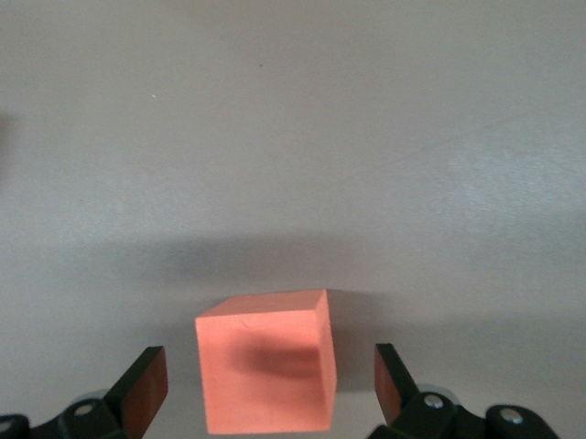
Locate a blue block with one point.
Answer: This image doesn't seem to have a blue block in it.
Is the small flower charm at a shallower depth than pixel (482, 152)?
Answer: I don't see a small flower charm.
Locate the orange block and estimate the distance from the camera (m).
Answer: (265, 371), 0.17 m
